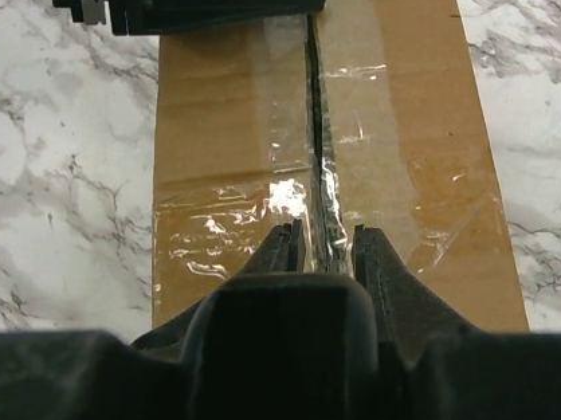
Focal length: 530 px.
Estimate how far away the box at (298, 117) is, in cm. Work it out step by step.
Actual span ≈ 13.8 cm
Edge pixels: (158, 115), (482, 120)
Span in pixels = sqrt((482 - 158)^2 + (120 - 115)^2) = 324 px
Depth = focal length * actual span / span in pixels = 530 * 13.8 / 324 = 22.6 cm
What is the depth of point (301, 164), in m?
0.217
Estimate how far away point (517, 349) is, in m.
0.039
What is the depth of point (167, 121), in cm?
22.7
